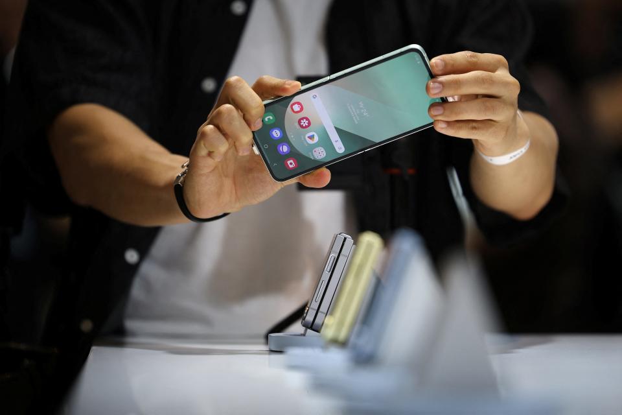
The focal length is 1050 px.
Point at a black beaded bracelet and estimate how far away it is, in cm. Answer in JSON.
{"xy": [183, 201], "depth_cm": 98.2}
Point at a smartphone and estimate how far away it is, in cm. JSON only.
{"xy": [345, 113], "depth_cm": 86.8}
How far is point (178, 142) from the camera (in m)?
1.12
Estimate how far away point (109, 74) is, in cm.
115.6
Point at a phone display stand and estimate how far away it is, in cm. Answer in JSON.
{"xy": [294, 340], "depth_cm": 87.7}
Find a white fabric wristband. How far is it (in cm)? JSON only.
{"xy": [508, 156], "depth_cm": 101.4}
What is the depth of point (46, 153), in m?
1.24
